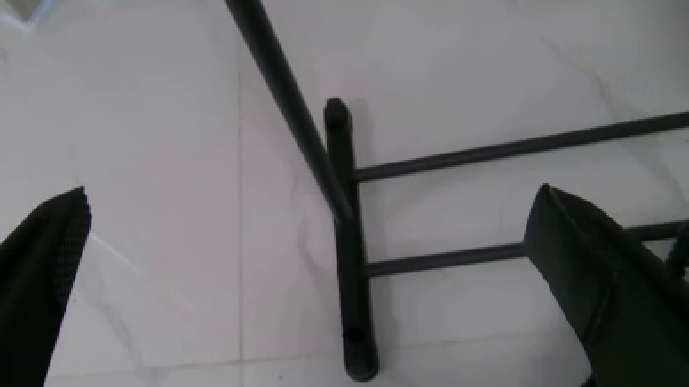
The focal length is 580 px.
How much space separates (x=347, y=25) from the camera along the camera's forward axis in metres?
0.96

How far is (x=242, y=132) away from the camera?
90.9 centimetres

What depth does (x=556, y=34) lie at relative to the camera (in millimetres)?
886

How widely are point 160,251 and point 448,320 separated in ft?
1.38

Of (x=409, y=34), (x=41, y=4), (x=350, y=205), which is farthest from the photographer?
(x=41, y=4)

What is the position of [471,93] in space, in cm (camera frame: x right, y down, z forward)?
(17.8, -14.2, 86.7)

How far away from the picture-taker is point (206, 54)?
3.256 feet

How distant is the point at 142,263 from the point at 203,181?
0.16 meters

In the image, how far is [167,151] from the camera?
91.7cm

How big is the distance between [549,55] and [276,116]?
15.84 inches

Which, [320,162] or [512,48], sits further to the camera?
[512,48]

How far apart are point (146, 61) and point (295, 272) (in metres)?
0.50

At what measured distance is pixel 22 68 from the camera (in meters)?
1.06

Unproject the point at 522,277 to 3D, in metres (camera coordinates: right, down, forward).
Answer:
(0.213, 0.103, 0.732)

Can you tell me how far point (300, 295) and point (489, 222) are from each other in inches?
10.29

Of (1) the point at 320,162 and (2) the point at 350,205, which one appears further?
(2) the point at 350,205

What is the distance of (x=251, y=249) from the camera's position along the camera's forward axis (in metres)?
0.81

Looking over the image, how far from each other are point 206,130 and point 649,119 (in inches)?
24.36

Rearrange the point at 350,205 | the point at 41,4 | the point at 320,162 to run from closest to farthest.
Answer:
1. the point at 320,162
2. the point at 350,205
3. the point at 41,4

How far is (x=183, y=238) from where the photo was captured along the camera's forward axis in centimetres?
84.1

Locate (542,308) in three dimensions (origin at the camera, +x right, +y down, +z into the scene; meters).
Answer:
(0.230, 0.136, 0.713)

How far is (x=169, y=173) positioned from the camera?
0.90m

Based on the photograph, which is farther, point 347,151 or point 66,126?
point 66,126
